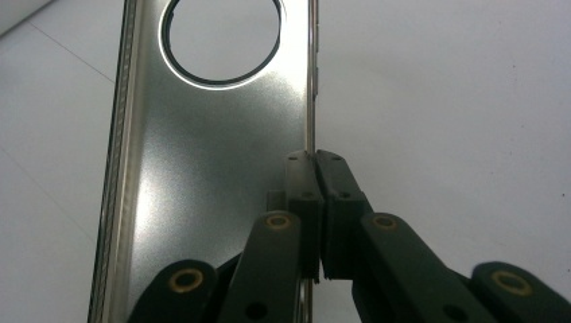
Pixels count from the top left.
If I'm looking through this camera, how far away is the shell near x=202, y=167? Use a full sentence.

The shell near x=202, y=167 lies at roughly 9.9 cm from the camera.

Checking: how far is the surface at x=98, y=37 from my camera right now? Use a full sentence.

Seen from the camera, the surface at x=98, y=37 lies at a depth of 26.6 cm.

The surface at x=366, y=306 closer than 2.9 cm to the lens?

no

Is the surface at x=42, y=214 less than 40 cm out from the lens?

yes

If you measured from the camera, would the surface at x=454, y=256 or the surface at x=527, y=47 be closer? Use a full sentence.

In the depth comparison of the surface at x=454, y=256 and the surface at x=527, y=47, the closer one is the surface at x=454, y=256.

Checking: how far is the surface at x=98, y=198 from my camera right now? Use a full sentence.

Along the camera's viewing axis, the surface at x=98, y=198 is 20.0 cm out.

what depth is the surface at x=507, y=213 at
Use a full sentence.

The photo places the surface at x=507, y=213 at a depth of 17.0 cm.

